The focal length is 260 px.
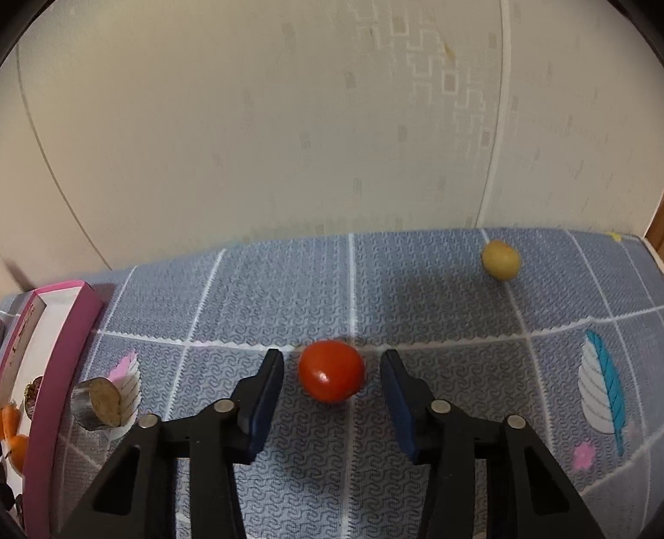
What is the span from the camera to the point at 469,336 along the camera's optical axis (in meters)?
0.13

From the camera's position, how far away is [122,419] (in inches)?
4.13

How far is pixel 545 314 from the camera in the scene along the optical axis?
0.415ft

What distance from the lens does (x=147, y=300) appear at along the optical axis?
0.17 metres

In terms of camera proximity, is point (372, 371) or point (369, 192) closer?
point (372, 371)

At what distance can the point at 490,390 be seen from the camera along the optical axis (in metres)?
0.10

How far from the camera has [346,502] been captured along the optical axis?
0.08 metres

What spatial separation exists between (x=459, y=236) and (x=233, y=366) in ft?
0.57

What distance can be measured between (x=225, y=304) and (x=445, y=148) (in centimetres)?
17.4

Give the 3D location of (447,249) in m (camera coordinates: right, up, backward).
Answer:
(0.081, 0.015, -0.172)

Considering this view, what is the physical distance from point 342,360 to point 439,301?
7.4 cm

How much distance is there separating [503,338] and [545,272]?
0.08 m

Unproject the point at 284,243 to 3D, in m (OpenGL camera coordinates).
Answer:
(-0.035, 0.019, -0.192)

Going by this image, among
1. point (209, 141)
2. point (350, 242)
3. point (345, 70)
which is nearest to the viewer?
point (345, 70)

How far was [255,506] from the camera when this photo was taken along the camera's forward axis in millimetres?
78

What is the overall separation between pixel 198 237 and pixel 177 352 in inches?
3.91

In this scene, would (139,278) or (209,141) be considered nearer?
(209,141)

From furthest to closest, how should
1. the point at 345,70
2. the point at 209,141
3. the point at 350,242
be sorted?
the point at 350,242 > the point at 209,141 > the point at 345,70

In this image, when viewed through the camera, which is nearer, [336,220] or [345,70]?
[345,70]

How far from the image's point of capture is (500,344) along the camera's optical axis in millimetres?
120

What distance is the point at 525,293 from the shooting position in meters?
0.14

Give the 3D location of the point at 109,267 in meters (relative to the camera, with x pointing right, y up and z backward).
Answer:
(-0.254, 0.007, -0.222)

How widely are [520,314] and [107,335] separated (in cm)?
29.8
